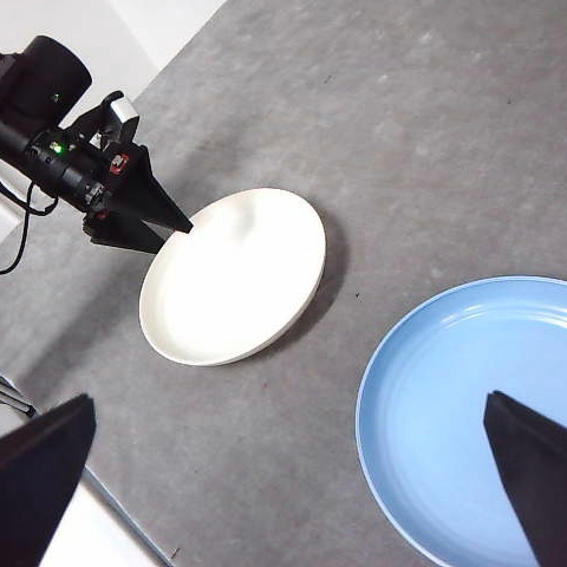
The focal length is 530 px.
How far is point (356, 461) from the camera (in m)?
0.378
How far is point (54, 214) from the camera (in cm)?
74.0
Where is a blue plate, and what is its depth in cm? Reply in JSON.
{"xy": [552, 343], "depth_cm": 36.1}
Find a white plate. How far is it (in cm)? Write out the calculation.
Pixel: (228, 284)
Edges: (154, 348), (312, 208)
Span in the image = √((312 - 154)² + (348 - 208)²) = 211 px
Actual span ≈ 19.5 cm
Distance from the camera = focal length × actual span / span in the image = 530 × 19.5 / 211 = 49.0 cm
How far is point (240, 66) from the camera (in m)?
0.754
